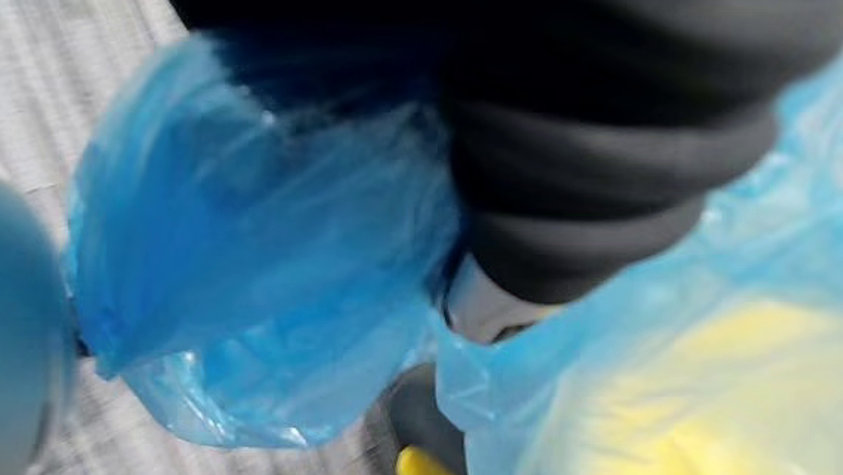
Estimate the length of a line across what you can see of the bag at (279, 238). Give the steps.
Real size ≈ 7.7 cm
Opposite edges: (71, 238), (454, 238)
Size in the image = 454 - 71 = 383 px
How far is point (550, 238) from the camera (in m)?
0.061
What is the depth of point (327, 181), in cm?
7.6
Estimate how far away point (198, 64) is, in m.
0.070
